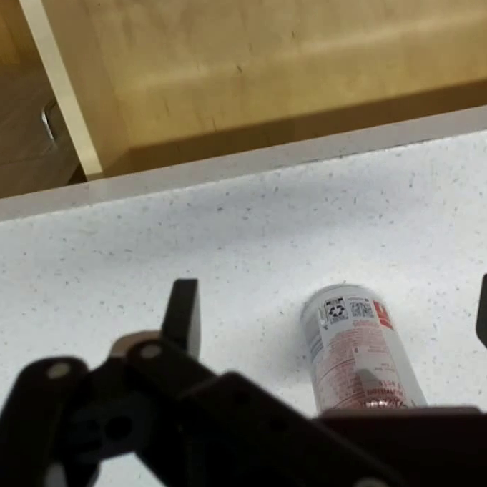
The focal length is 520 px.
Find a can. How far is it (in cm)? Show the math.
Location: (362, 376)
Edge pixels: (309, 358), (401, 341)
Span in the image = sqrt((401 - 309)^2 + (358 - 341)^2) = 94 px
Actual span ≈ 5.2 cm
Distance = focal length * actual span / span in the image = 520 * 5.2 / 94 = 28.8 cm
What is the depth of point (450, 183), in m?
0.298
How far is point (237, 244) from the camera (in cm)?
31.5
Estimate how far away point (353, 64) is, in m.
0.413
